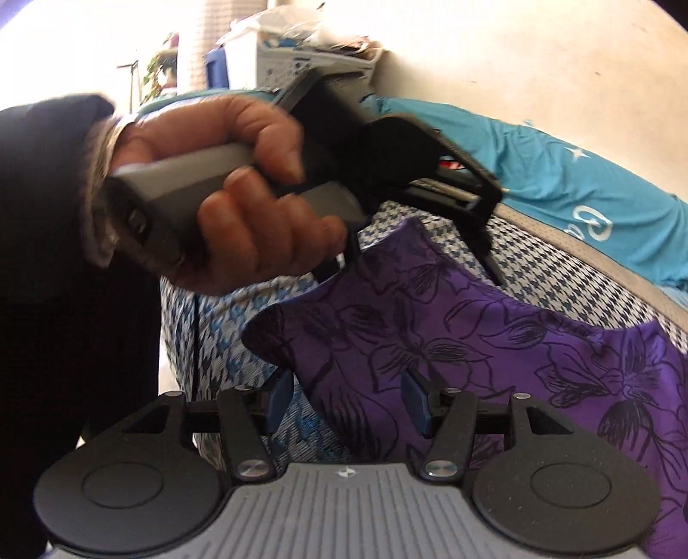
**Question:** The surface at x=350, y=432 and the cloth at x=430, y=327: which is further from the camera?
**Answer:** The cloth at x=430, y=327.

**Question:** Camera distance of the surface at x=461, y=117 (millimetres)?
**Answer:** 571 millimetres.

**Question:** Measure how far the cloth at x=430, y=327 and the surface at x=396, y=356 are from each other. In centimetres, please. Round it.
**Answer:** 5 centimetres.

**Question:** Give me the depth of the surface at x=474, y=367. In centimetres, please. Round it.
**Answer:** 20 centimetres.

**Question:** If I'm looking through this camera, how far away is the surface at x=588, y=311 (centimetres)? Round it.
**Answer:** 29 centimetres.

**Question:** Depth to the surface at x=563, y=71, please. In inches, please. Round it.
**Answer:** 16 inches.

